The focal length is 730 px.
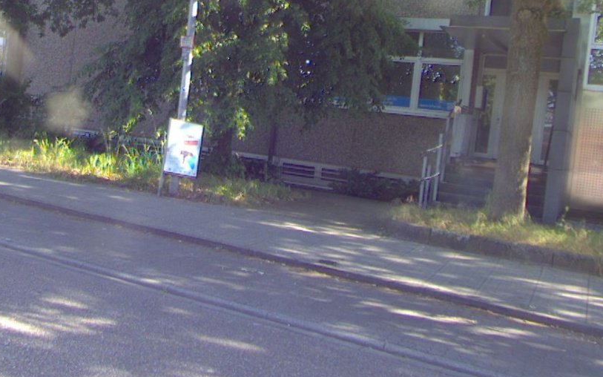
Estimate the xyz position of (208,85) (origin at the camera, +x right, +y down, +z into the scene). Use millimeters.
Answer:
(-1774, -1880, 13887)

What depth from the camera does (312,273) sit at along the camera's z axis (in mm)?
8440

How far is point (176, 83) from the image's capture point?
13585mm

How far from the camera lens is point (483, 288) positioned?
8.62m

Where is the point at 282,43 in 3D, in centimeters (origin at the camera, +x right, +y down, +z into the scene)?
(-37, -268, 1408)

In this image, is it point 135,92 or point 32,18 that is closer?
point 135,92

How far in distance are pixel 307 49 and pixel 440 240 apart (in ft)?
20.2

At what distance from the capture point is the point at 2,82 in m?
17.1

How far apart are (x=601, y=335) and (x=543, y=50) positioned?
191 inches

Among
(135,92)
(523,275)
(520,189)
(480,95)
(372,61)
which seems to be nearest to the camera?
(523,275)

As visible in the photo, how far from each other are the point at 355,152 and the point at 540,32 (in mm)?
9488

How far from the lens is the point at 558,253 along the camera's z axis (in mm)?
10247

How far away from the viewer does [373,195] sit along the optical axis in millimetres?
18111

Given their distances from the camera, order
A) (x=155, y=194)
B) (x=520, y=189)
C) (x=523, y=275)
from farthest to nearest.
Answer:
(x=155, y=194), (x=520, y=189), (x=523, y=275)

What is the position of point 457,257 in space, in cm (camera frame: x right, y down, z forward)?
(195, 83, 1016)

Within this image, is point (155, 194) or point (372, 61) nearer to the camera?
point (155, 194)

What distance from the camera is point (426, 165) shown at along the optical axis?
1623 cm

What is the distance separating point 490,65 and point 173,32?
9.33m

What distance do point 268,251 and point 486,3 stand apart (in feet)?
40.8

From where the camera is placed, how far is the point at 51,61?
23528 mm

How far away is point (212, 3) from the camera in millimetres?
13153

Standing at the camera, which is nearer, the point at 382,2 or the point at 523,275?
the point at 523,275

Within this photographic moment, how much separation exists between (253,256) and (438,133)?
11.7 m
